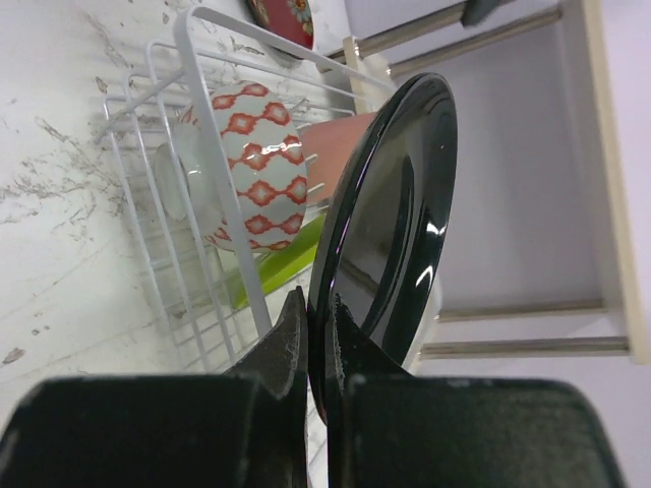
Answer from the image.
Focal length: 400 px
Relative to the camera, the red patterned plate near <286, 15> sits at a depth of 20.2 inches.
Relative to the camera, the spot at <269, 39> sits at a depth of 10.3 inches.
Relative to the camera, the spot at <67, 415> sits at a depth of 1.3 inches.
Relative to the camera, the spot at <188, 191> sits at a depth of 8.9 inches.
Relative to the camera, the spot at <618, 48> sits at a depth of 23.0 inches.
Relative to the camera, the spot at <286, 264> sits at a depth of 11.0 inches.
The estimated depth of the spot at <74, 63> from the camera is 10.1 inches.
